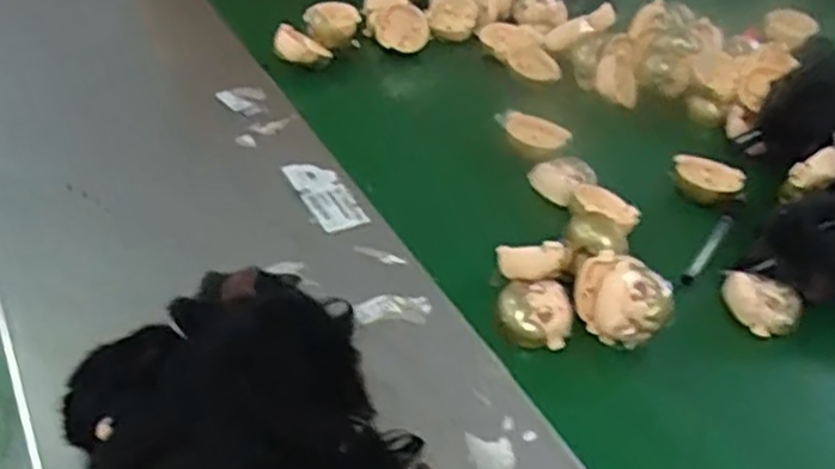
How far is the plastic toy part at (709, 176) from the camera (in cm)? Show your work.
Endpoints: (672, 169), (743, 190)
Real size ≈ 5.8 cm
Apparent size = √((743 − 672)² + (190 − 169)²) = 74 px
Focal length ≈ 810 px
Depth = focal length × real size / apparent size = 810 × 5.8 / 74 = 63.5 cm
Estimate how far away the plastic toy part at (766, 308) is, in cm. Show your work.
Endpoints: (723, 301), (802, 301)
Real size ≈ 5.2 cm
Apparent size = 802 − 723 = 79 px
Depth = focal length × real size / apparent size = 810 × 5.2 / 79 = 53.3 cm
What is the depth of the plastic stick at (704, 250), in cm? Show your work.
Endpoints: (731, 215), (683, 285)
Real size ≈ 6.2 cm
Apparent size = √((731 − 683)² + (285 − 215)²) = 85 px
Depth = focal length × real size / apparent size = 810 × 6.2 / 85 = 59.1 cm
